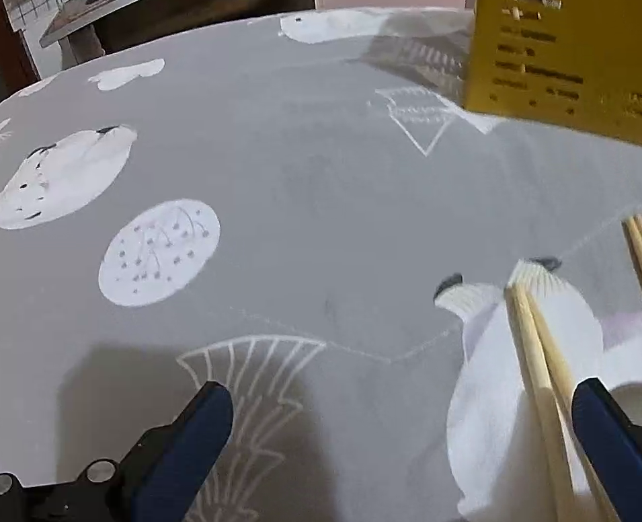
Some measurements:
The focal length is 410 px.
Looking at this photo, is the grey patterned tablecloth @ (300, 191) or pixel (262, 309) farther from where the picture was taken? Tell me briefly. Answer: My answer is the grey patterned tablecloth @ (300, 191).
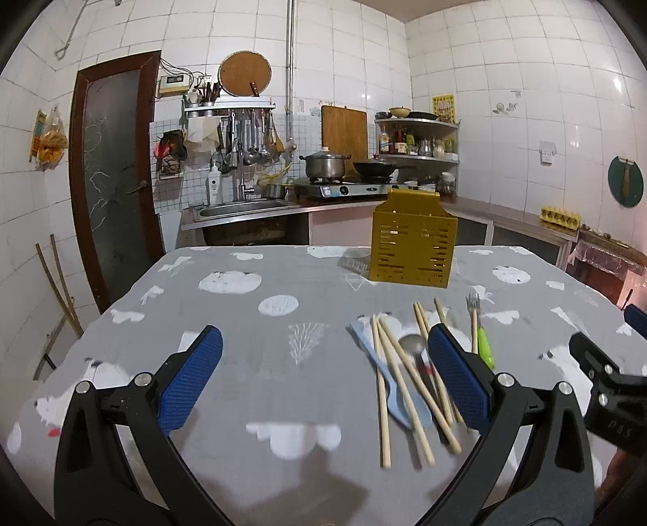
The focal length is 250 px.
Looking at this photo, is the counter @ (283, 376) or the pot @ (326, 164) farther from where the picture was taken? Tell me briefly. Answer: My answer is the pot.
